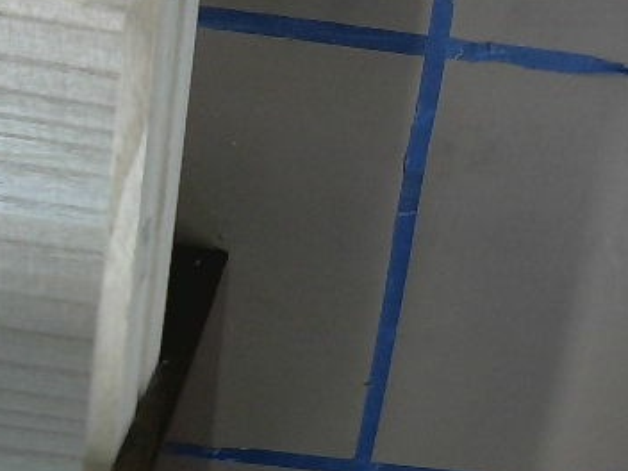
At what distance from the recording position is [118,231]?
0.777 ft

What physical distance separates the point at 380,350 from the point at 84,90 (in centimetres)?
23.0

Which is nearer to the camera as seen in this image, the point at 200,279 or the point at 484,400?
the point at 200,279

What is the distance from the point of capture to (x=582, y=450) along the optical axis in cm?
46.3

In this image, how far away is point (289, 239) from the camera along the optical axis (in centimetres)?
42.4

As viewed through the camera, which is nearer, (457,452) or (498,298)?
(498,298)

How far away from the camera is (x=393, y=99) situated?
0.395 metres

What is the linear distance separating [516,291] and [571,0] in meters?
0.149

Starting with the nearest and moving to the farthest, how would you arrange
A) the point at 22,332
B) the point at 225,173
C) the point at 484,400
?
the point at 22,332 → the point at 225,173 → the point at 484,400

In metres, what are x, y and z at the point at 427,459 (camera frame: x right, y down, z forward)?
(0.064, 0.126, 0.469)

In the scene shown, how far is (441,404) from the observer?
456 millimetres

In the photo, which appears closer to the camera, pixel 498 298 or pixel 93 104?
pixel 93 104

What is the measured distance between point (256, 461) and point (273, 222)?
0.473 ft

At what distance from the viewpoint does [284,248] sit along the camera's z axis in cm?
42.6

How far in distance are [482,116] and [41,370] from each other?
0.743 feet

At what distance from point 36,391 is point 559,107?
10.34 inches

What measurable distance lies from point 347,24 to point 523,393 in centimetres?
22.1

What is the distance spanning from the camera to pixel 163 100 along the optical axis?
244 mm

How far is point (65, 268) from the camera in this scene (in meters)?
0.297

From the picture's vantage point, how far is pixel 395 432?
0.463 meters

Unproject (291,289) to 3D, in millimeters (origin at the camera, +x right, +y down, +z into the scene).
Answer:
(-11, 28, 434)

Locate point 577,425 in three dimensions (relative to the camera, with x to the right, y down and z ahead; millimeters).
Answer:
(146, 105, 458)

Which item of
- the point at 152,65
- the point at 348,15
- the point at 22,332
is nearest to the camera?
the point at 152,65
